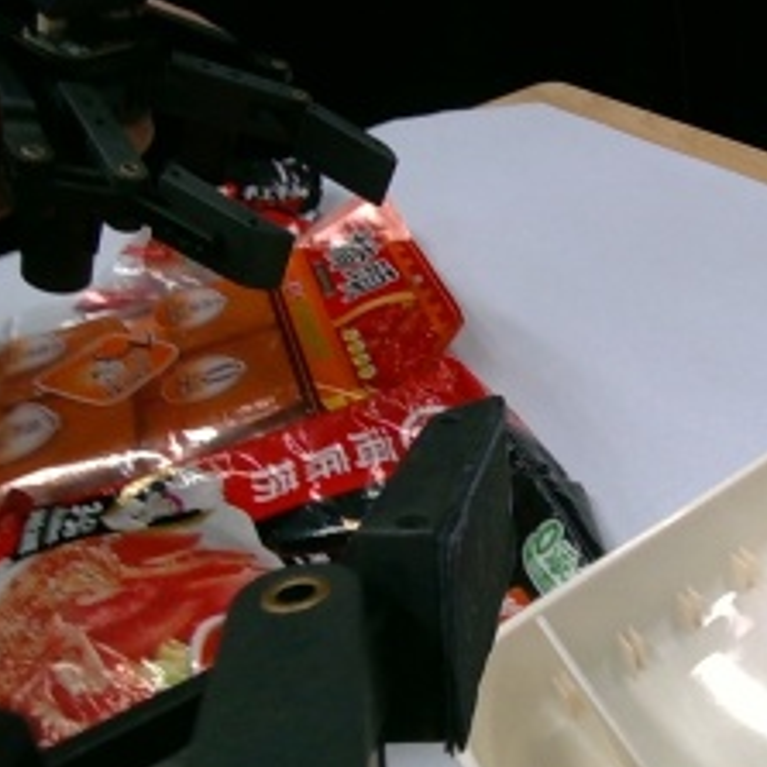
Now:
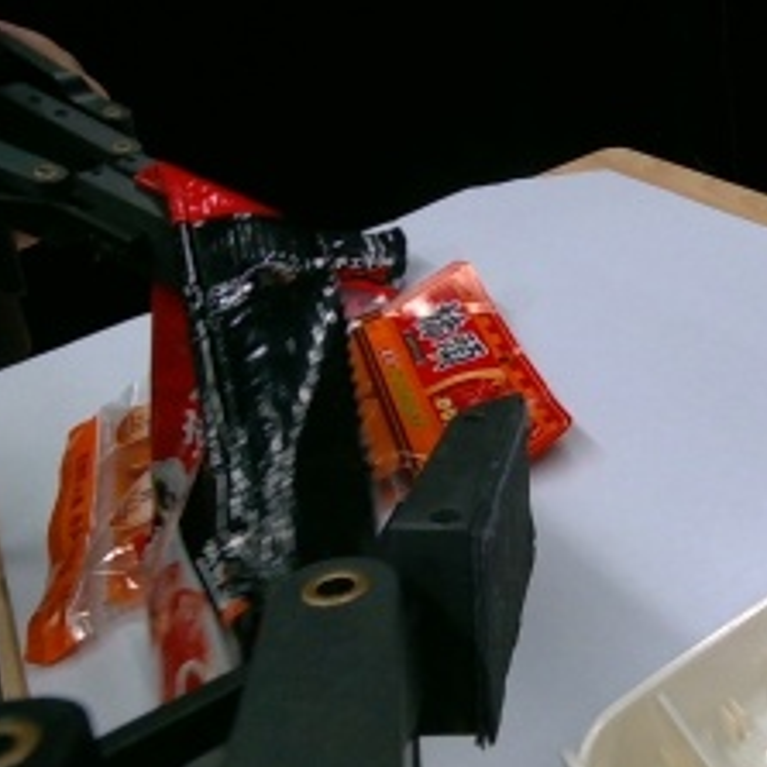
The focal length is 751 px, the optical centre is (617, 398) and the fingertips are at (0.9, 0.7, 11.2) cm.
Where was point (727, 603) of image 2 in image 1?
[617, 520]
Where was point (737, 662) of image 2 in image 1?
[633, 587]
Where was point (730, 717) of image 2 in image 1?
[627, 644]
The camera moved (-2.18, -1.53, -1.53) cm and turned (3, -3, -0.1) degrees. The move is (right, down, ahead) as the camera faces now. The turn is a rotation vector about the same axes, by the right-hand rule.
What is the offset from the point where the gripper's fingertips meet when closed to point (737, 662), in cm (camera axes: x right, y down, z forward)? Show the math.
Match in image 1: (633, 587)
Lens distortion: small
With the camera's turn undone = (633, 587) rotated by (-3, 3, 0.1) degrees = (673, 630)
Disparity in x = 673 - 737 = -64 px
Pixels from centre = 673 - 617 = 56 px
Depth = (focal length * move right - pixels from centre * move ahead) / disparity = (751 * (-2.18) - 56 * (-1.53)) / (-64) = (-1637.18 - (-85.68)) / (-64) = -1551.5 / (-64) = 24.2 cm
Right of the camera = (x - centre x) * depth / focal length = (737 - 617) * 24.2 / 751 = 3.9 cm
Down from the camera = (y - centre y) * depth / focal length = (662 - 398) * 24.2 / 751 = 8.5 cm
From the fingertips = (right, down, depth) - fingertips = (3.9, 8.5, 24.2) - (0.9, 0.7, 11.2) = (3.0, 7.8, 13.0) cm
Would closing now pinch that exact spot? no
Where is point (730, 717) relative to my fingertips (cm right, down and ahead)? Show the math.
Match in image 1: (627, 644)
Lens distortion: small
With the camera's turn undone = (627, 644) rotated by (-3, 3, 0.1) degrees = (666, 689)
Disparity in x = 666 - 730 = -64 px
Pixels from centre = 666 - 617 = 49 px
Depth = (focal length * move right - pixels from centre * move ahead) / disparity = (751 * (-2.18) - 49 * (-1.53)) / (-64) = (-1637.18 - (-74.97)) / (-64) = -1562.21 / (-64) = 24.4 cm
Right of the camera = (x - centre x) * depth / focal length = (730 - 617) * 24.4 / 751 = 3.7 cm
Down from the camera = (y - centre y) * depth / focal length = (717 - 398) * 24.4 / 751 = 10.4 cm
From the fingertips = (right, down, depth) - fingertips = (3.7, 10.4, 24.4) - (0.9, 0.7, 11.2) = (2.8, 9.7, 13.2) cm
Would closing now pinch that exact spot? no
